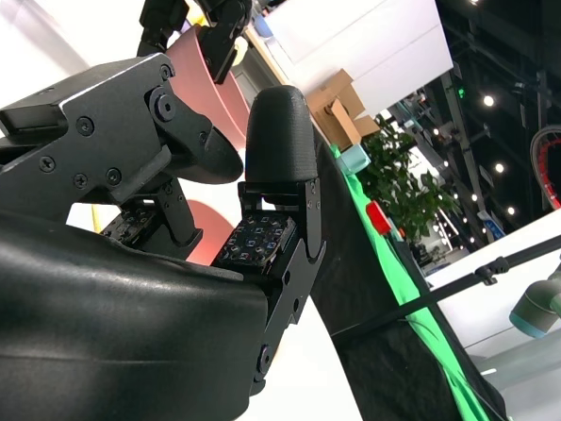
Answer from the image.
what depth is the point at 441,56 at
Use feet. Answer in a sentence.
Answer: From the look of it, the point at 441,56 is 8.1 ft from the camera.
The point at 547,154 is how far from the camera, in feet? Answer in a sentence.
Answer: The camera's distance to the point at 547,154 comes out to 13.2 ft.
depth from camera for the point at 429,182
Use feet. Answer in a sentence.
Answer: The point at 429,182 sits 13.4 ft from the camera.
